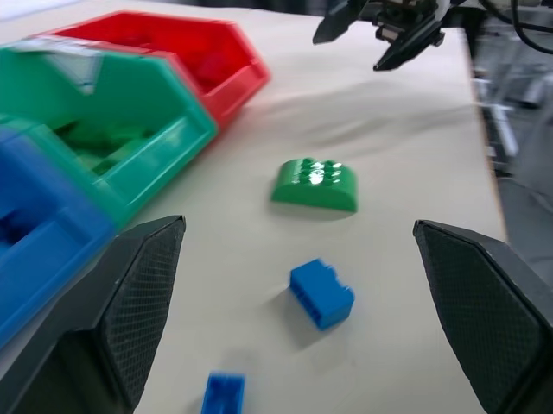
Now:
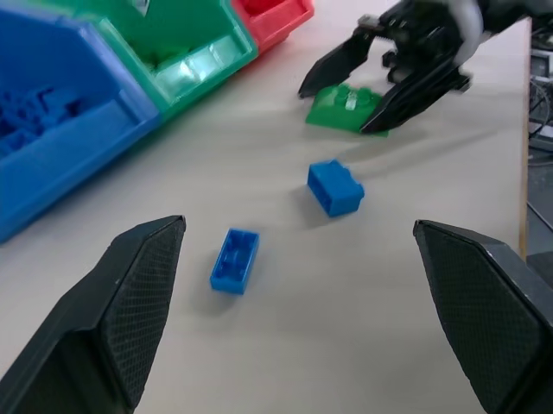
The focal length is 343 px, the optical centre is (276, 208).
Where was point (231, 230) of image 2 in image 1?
[211, 376]
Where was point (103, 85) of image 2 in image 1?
[42, 200]
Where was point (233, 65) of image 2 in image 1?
[193, 149]
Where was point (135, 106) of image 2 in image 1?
[82, 222]
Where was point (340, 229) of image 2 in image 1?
[334, 347]
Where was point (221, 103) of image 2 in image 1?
[183, 189]
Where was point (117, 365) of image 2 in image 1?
on the gripper
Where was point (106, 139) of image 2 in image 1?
[49, 269]
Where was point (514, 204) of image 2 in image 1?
hidden
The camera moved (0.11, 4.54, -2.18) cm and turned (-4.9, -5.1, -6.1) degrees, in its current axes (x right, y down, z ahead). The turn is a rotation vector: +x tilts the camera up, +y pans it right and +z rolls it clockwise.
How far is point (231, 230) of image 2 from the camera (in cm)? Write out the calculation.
Match in image 1: (211, 376)
Lens distortion: small
With the camera's turn undone = (211, 376) rotated by (4.9, 5.1, 6.1) degrees = (229, 333)
Shift in y = 333 - 230 = 103 px
Pixels from centre = 333 - 208 = 125 px
Depth = (focal length × move down - pixels from centre × move ahead) / shift = (343 × 4.54 - 125 × (-2.18)) / 103 = (1557.22 - (-272.5)) / 103 = 1829.72 / 103 = 17.8 cm
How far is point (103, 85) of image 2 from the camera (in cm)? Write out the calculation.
Match in image 1: (42, 200)
Lens distortion: small
With the camera's turn undone = (42, 200) rotated by (4.9, 5.1, 6.1) degrees = (86, 150)
Shift in y = 150 - 85 = 65 px
Pixels from centre = 150 - 208 = -58 px
Depth = (focal length × move down - pixels from centre × move ahead) / shift = (343 × 4.54 - (-58) × (-2.18)) / 65 = (1557.22 - 126.44) / 65 = 1430.78 / 65 = 22.0 cm
